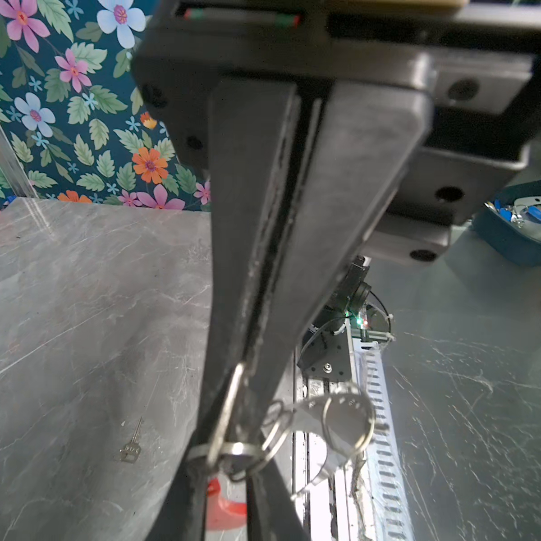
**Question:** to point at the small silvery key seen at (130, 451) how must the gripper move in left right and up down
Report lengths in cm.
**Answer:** 12.3 cm to the left and 28.0 cm down

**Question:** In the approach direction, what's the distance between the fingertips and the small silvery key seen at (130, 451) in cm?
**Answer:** 19.4 cm

